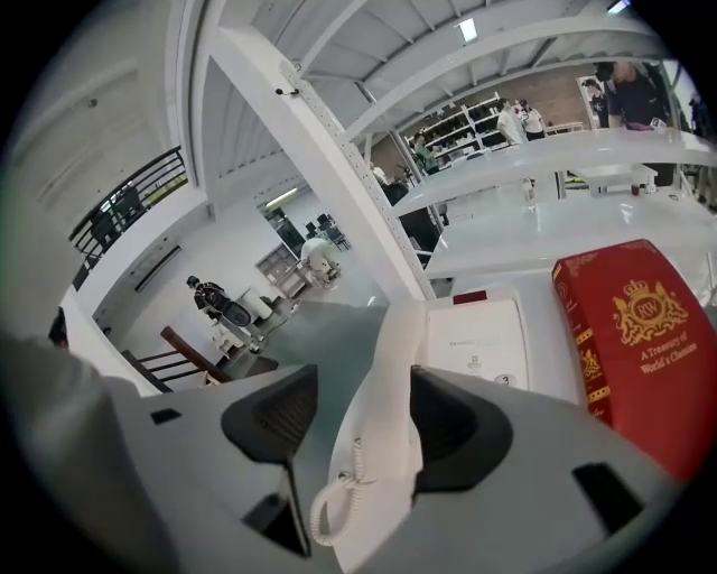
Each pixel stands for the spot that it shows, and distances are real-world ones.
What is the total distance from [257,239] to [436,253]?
13.488 ft

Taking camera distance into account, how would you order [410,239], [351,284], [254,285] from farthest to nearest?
[254,285] > [351,284] > [410,239]

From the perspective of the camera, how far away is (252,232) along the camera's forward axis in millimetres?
3579

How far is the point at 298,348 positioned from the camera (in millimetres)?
1939

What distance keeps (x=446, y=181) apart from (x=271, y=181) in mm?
4805

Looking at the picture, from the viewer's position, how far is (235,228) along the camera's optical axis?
330.7 centimetres

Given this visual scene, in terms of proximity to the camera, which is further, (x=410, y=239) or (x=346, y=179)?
(x=410, y=239)

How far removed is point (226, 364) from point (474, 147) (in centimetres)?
813.1

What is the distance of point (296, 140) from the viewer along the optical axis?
624mm

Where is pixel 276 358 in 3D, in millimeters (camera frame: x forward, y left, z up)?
(2066, 1174, -1001)

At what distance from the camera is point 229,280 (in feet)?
10.666

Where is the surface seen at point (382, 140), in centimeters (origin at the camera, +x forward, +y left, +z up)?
(453.7, -67.3, 472.9)

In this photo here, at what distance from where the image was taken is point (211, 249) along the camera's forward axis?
116.66 inches

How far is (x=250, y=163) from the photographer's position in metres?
2.393

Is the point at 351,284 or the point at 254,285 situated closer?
the point at 351,284

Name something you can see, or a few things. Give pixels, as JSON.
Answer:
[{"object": "red book", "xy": [634, 335]}, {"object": "handset", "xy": [385, 369]}]

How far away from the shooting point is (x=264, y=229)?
148.79 inches

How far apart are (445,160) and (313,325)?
563.6cm
